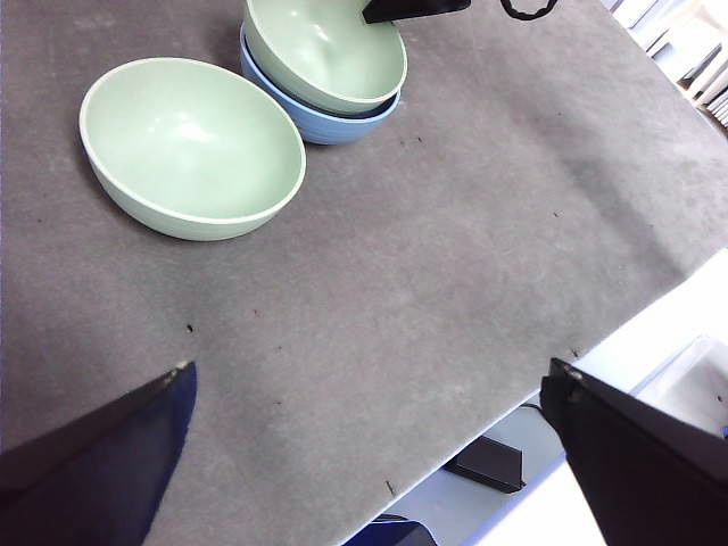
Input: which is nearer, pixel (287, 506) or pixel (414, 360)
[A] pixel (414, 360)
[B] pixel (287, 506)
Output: [B]
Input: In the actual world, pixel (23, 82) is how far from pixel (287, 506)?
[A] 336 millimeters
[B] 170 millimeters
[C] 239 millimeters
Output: [A]
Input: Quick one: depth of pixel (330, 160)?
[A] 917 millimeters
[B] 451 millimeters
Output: [B]
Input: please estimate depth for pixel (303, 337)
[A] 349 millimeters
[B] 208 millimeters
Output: [A]
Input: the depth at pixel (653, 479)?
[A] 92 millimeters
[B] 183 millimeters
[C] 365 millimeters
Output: [A]
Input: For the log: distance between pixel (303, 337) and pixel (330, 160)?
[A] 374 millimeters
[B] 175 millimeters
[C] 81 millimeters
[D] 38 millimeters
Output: [B]
